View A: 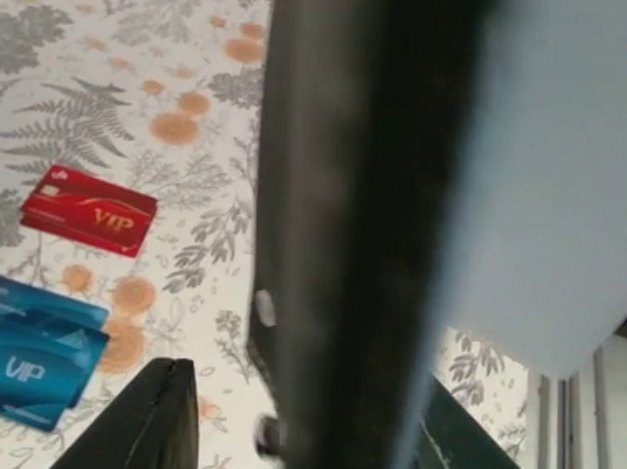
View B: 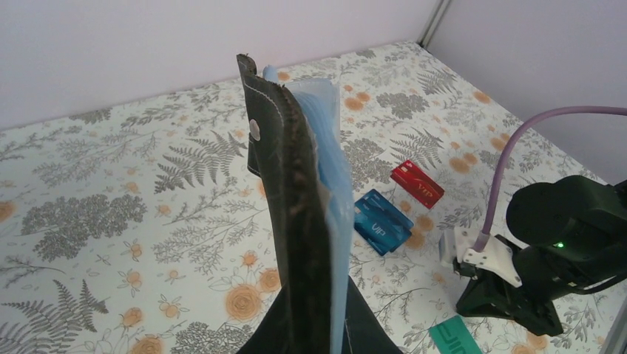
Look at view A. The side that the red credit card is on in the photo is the left.
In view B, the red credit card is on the right.
